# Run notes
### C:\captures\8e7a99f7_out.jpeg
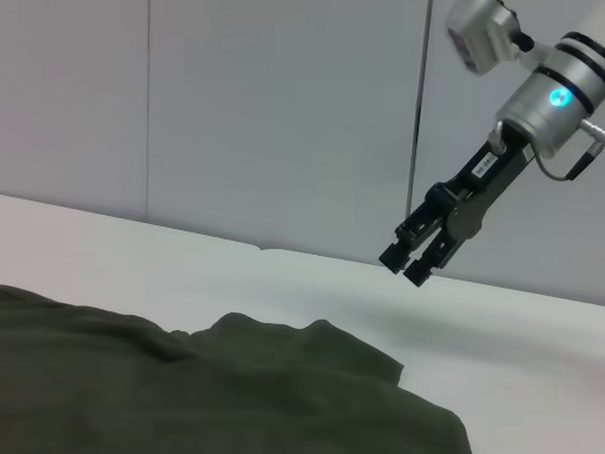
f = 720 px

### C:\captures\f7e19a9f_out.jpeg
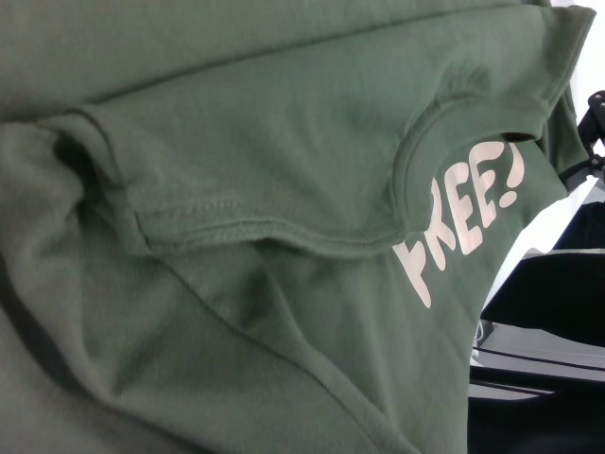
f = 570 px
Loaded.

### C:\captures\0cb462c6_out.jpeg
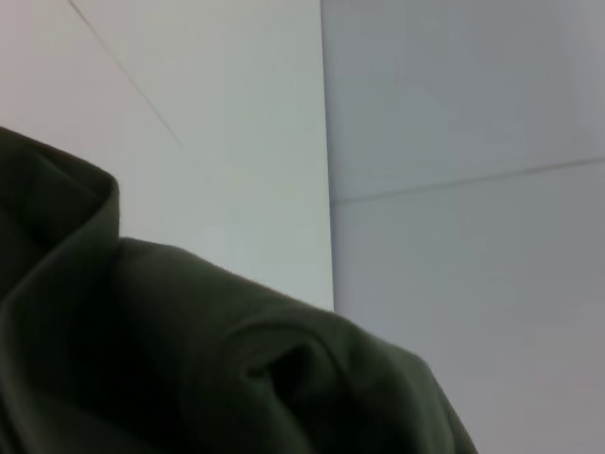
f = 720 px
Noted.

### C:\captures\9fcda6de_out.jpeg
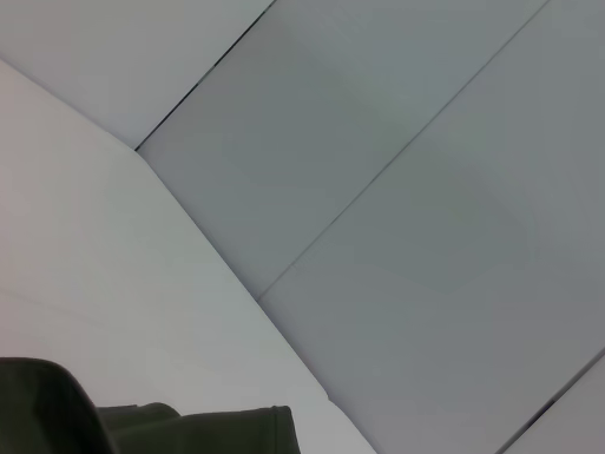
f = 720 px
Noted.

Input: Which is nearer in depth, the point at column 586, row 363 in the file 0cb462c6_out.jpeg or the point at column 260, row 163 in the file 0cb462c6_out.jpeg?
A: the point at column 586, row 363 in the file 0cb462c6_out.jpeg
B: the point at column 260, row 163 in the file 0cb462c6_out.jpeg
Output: B
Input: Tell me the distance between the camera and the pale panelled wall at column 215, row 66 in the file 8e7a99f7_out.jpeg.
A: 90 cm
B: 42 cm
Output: A
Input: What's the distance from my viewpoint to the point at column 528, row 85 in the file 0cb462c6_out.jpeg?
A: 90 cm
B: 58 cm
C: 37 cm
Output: A
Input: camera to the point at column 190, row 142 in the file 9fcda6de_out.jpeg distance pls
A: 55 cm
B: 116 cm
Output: B
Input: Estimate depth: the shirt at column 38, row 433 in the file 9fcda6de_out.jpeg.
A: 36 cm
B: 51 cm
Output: A
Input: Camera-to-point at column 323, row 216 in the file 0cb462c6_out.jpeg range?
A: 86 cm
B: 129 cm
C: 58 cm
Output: A
